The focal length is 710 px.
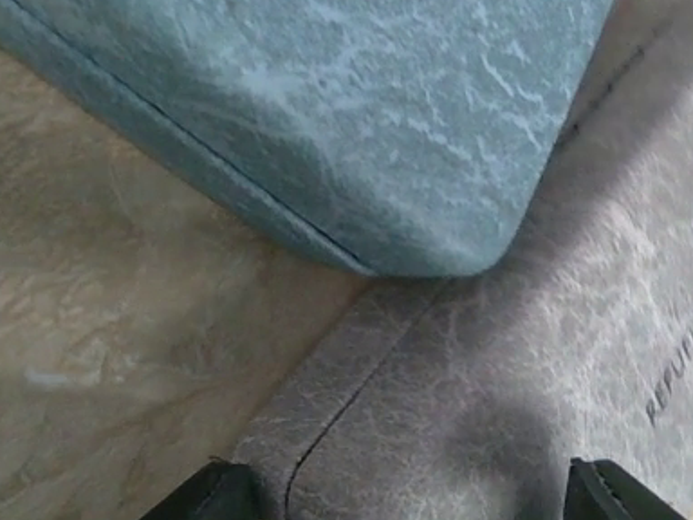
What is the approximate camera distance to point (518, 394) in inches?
3.50

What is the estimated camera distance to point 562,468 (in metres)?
0.094

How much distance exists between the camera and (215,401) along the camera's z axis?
10.2 centimetres

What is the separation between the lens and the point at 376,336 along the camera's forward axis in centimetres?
9.6

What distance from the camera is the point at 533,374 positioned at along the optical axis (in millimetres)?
90

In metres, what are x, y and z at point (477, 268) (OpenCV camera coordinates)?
(0.016, 0.001, 0.087)

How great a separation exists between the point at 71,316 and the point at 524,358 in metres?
0.057

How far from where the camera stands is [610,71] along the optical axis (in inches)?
4.87

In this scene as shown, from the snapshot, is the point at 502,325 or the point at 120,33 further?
the point at 502,325

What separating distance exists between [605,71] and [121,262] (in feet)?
0.293

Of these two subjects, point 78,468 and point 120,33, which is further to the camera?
point 78,468

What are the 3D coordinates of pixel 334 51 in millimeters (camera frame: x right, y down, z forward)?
(-1, -20, 69)

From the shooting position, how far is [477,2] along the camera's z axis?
8.0 centimetres

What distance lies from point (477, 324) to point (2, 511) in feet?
0.201

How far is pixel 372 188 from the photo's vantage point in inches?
2.94

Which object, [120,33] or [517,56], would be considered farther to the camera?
[517,56]

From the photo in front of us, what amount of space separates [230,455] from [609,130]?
7.6cm

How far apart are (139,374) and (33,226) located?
0.023 meters

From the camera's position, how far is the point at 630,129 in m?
0.108

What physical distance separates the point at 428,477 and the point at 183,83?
51 mm

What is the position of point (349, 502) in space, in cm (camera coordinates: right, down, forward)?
(0.0, 2.8, 8.2)
